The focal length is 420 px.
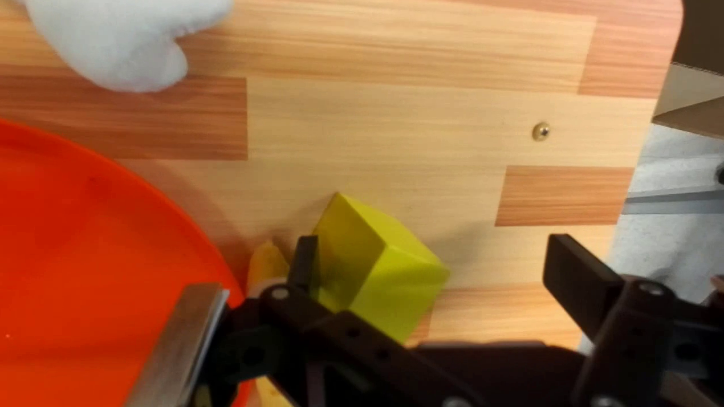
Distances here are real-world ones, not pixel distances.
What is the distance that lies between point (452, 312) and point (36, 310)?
183 millimetres

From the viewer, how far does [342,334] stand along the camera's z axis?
88 millimetres

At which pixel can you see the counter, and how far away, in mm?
(374, 123), 167 mm

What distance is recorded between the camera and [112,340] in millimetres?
179

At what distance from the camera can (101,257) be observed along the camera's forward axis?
0.541 feet

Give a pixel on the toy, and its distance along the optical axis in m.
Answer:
(391, 271), 0.138 m

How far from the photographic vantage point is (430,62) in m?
0.162

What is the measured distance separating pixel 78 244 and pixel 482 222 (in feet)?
0.552

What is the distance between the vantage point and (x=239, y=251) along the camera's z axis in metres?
0.178

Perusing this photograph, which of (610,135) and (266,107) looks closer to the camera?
(266,107)

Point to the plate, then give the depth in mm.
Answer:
[95, 237], 162 mm

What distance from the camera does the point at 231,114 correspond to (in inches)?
6.13

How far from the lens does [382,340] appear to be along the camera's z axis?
0.287 feet

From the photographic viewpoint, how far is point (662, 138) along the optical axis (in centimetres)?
95.1

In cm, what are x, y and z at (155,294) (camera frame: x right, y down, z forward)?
(-8.6, 3.8, 17.5)

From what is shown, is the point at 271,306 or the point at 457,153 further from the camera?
the point at 457,153

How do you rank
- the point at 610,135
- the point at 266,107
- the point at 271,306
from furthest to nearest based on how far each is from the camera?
the point at 610,135 > the point at 266,107 > the point at 271,306

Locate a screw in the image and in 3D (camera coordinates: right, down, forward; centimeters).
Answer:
[540, 131], at (7.7, -3.1, 18.2)

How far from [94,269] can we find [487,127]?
0.556 feet

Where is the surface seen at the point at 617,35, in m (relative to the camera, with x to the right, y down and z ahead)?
(0.105, -0.069, 0.172)

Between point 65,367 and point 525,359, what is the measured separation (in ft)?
0.619
